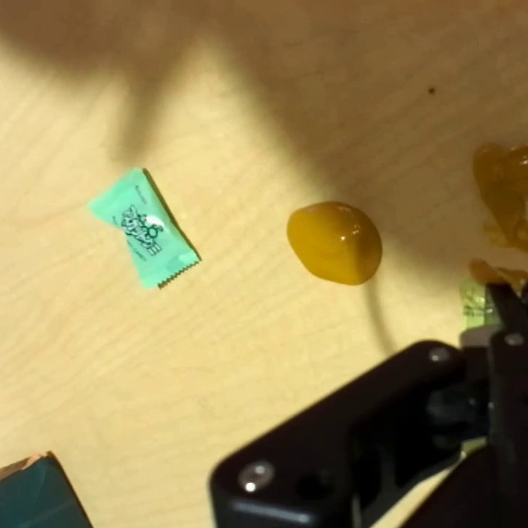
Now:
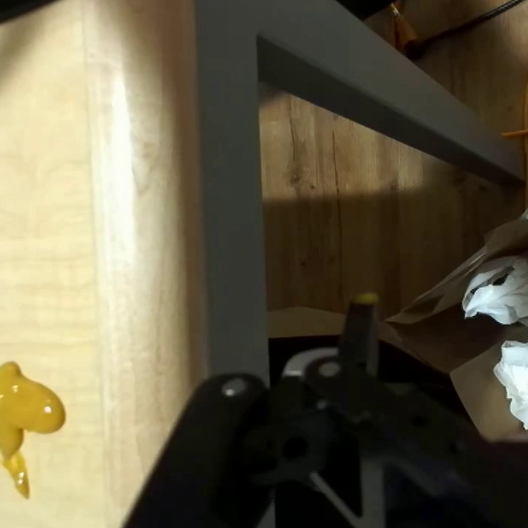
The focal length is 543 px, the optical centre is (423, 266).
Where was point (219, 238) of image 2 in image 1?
out of view
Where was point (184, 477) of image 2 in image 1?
on the gripper
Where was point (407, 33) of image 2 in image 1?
out of view
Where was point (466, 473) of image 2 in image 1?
on the gripper
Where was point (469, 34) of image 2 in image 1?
out of view
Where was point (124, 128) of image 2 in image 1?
out of view
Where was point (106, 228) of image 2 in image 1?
out of view
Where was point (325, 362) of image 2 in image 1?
on the gripper
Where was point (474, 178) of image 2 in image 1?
out of view
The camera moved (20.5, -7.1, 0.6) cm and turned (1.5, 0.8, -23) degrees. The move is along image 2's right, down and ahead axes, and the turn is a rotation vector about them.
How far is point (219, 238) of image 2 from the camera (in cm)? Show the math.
Match in image 1: out of view, so can't triangulate
Depth by eye ≈ 22.4 cm
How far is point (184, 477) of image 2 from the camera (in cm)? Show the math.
Match in image 1: it moves with the camera, so can't triangulate
Depth by eye ≈ 8.5 cm
